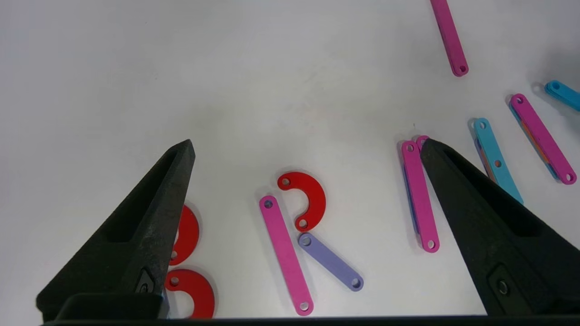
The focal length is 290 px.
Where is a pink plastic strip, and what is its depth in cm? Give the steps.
Location: (522, 107)
Edges: (514, 95), (572, 183)
Span in pixels = sqrt((572 - 514)^2 + (183 - 95)^2) = 105 px
Physical span ≈ 13.0 cm
Distance = focal length * physical span / span in pixels = 290 * 13.0 / 105 = 35.9 cm
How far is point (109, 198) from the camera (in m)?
0.315
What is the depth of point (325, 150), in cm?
34.6
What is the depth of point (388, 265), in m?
0.331
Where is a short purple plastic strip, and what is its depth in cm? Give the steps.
Location: (351, 279)
Edges: (300, 236), (361, 287)
Span in pixels = sqrt((361 - 300)^2 + (287 - 236)^2) = 80 px
Physical span ≈ 8.9 cm
Distance = focal length * physical span / span in pixels = 290 * 8.9 / 80 = 32.3 cm
